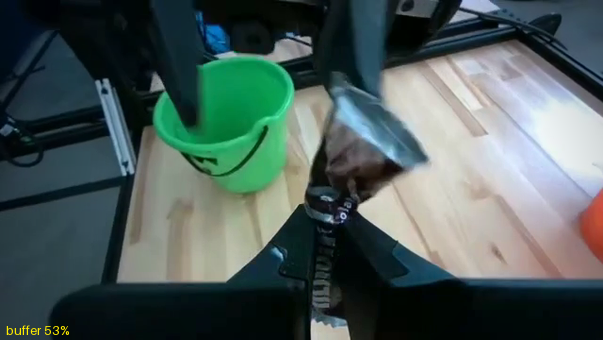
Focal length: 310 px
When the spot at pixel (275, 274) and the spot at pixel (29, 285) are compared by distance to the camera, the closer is the spot at pixel (275, 274).
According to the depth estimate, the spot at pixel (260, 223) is 0.402 m from the camera.
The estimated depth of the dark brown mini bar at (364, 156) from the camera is 0.078 m.
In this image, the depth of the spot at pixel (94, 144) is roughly 0.547 m.
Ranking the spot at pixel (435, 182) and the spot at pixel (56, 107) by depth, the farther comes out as the spot at pixel (56, 107).
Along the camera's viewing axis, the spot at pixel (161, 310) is 0.034 m out.
